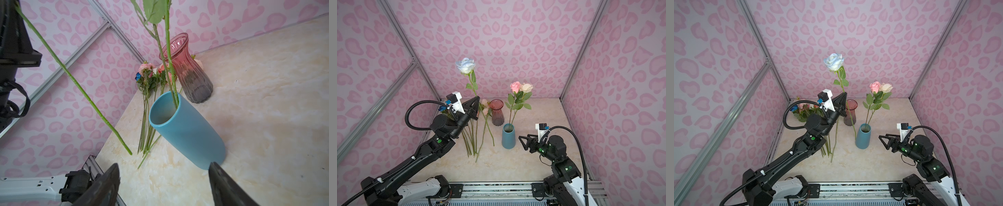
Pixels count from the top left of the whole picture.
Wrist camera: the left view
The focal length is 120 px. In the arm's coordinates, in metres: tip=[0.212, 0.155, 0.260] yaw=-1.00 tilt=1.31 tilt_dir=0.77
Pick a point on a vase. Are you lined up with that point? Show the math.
Vase: at (186, 130)
Going straight down, the gripper lands at: (233, 202)
Offset right in the picture ≈ -0.005 m
Offset up in the picture ≈ 0.074 m
Picture right, in the arm's axes = (cos(yaw), sin(yaw)) = (cos(-1.00), sin(-1.00)) = (0.540, -0.841)
Picture up, in the arm's axes = (-sin(yaw), cos(yaw)) = (0.841, 0.540)
Move = offset right · picture right + offset up · picture up = -0.005 · (0.540, -0.841) + 0.074 · (0.841, 0.540) = (0.060, 0.044) m
Target = tip + move = (0.212, 0.155) + (0.060, 0.044) = (0.272, 0.199) m
Length of the move = √(0.060² + 0.044²) = 0.074 m
Lined up (within 0.02 m)? 0.074 ≥ 0.02, so no
